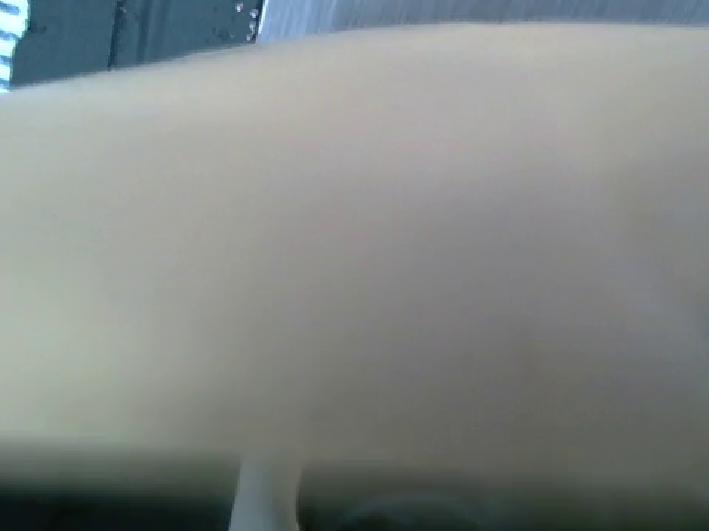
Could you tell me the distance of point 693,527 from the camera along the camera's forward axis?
0.173ft

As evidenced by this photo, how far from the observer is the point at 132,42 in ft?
0.857

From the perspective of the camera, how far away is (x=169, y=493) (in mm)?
89

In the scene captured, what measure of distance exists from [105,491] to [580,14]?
0.261 meters

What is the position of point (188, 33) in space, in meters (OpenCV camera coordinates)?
(-0.074, -0.104, 0.259)

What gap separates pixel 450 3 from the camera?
0.820 ft

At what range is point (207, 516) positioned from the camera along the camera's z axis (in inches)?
4.18

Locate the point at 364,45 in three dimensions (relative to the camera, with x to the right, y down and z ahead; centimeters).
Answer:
(0.5, -9.7, 25.2)

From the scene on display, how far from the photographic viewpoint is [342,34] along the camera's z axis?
25.6 centimetres

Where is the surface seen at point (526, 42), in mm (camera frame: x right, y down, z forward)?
(75, -97, 248)

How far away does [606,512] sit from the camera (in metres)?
0.061

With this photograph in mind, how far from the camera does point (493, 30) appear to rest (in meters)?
0.252

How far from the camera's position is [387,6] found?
252 millimetres
